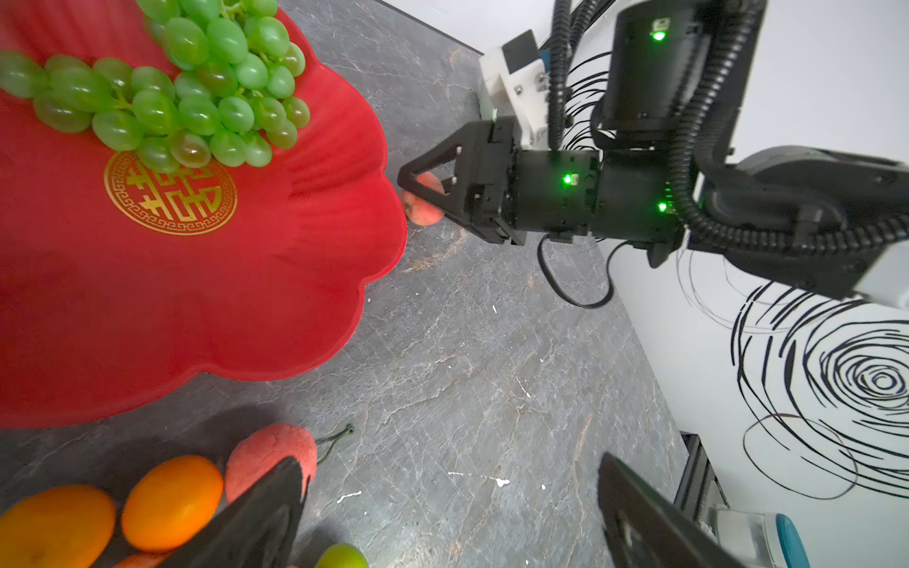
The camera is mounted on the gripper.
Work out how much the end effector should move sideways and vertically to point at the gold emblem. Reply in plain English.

To center the gold emblem on the tool axis, the gripper moves 15.9 centimeters to the left and 4.5 centimeters up.

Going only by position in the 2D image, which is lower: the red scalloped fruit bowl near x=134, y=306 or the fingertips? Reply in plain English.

In the 2D image, the fingertips appear lower than the red scalloped fruit bowl near x=134, y=306.

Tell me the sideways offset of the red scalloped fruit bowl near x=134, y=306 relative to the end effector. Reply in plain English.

Measured sideways from the fingers, the position of the red scalloped fruit bowl is 15.9 centimeters to the left.

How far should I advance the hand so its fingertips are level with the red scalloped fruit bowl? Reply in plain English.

In the pointing direction, the distance still to close between the jaws and the red scalloped fruit bowl is 7.6 centimeters.

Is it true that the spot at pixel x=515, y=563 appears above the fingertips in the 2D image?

No.

